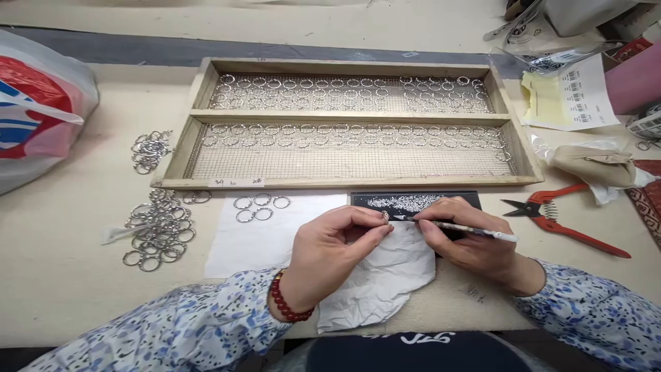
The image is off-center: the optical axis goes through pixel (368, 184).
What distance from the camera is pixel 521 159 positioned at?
234 millimetres

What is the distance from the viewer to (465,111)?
10.70 inches

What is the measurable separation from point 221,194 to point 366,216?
0.653ft

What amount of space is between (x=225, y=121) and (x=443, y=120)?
325 mm

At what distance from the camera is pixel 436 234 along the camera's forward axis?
0.503 ft

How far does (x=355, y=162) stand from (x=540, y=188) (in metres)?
0.278

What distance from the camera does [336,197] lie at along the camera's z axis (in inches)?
8.54

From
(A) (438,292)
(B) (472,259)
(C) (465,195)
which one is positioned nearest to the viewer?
(B) (472,259)

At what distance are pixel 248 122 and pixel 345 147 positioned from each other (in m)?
0.153

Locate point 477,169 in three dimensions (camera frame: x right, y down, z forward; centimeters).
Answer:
(16.1, -3.0, 24.1)

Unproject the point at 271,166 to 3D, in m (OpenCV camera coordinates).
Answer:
(-0.131, -0.033, 0.223)

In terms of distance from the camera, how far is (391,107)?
264 millimetres

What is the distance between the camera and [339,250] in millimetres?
144

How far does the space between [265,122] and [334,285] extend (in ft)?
0.943

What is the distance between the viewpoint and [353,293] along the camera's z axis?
0.179 m

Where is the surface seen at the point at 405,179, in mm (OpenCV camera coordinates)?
(47, -9, 205)

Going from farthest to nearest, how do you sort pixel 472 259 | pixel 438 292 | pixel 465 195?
pixel 465 195
pixel 438 292
pixel 472 259

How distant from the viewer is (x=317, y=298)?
130 mm

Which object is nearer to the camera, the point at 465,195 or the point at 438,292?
the point at 438,292

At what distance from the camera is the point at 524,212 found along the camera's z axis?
226mm

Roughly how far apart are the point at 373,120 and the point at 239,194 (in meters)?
0.228

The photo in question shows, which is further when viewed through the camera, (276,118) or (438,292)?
(276,118)
